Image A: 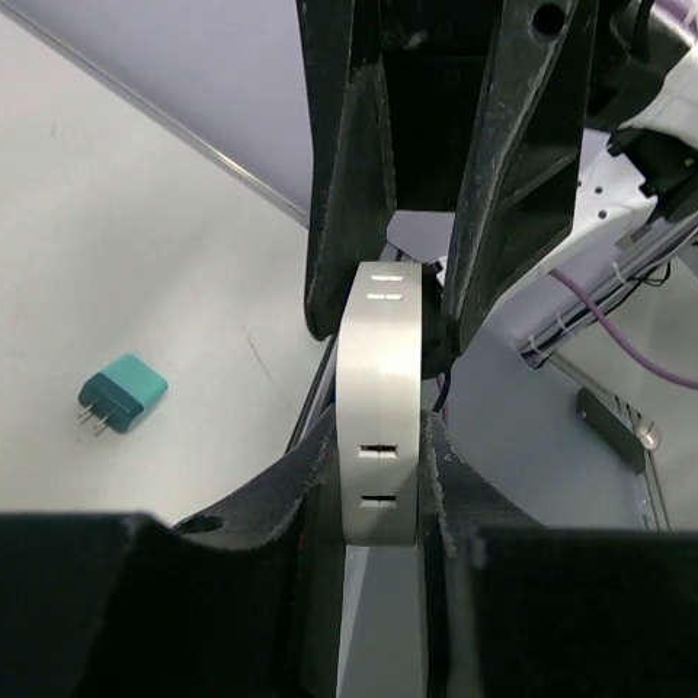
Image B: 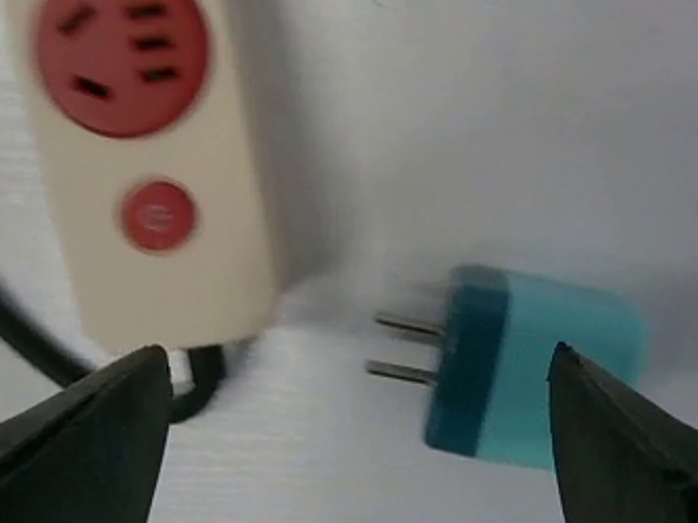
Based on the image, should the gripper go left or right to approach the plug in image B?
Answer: right
